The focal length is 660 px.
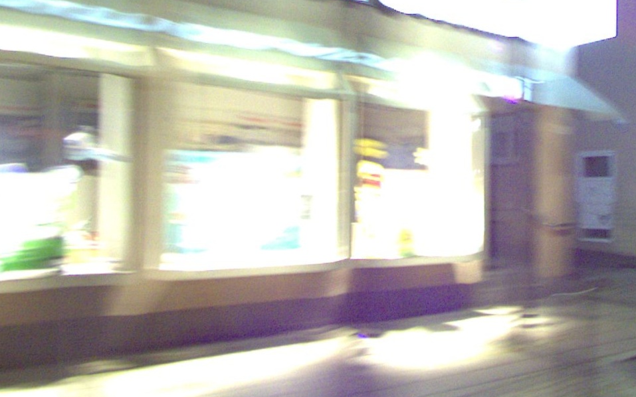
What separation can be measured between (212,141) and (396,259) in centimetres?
421

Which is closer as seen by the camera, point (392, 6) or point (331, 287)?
point (392, 6)

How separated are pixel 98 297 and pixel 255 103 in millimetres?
5507

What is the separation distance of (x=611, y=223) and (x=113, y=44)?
1216cm

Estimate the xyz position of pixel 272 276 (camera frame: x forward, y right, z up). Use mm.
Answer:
(6993, -449, -775)

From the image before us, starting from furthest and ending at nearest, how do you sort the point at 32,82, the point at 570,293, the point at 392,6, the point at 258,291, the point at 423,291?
1. the point at 32,82
2. the point at 570,293
3. the point at 423,291
4. the point at 258,291
5. the point at 392,6

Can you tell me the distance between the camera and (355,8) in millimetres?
2904

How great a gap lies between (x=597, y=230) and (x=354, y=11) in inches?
665

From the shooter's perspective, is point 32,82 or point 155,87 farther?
point 32,82

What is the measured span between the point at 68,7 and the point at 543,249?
670cm

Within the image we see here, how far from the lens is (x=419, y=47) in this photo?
7825 mm

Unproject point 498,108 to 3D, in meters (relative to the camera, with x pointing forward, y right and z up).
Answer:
(10.31, 2.90, 1.39)

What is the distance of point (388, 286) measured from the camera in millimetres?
7687

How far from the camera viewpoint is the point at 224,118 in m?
10.6

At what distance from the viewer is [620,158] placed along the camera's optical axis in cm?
1446

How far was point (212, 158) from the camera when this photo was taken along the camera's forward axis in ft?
34.0

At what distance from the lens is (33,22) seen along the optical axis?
558 cm

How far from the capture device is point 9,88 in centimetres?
1048

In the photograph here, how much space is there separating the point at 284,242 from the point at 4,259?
2672 mm

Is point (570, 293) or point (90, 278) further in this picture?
point (570, 293)

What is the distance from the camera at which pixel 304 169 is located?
7400 millimetres

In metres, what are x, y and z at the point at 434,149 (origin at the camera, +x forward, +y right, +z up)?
(7.64, 1.38, 0.56)

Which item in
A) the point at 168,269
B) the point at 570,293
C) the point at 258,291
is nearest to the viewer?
the point at 168,269
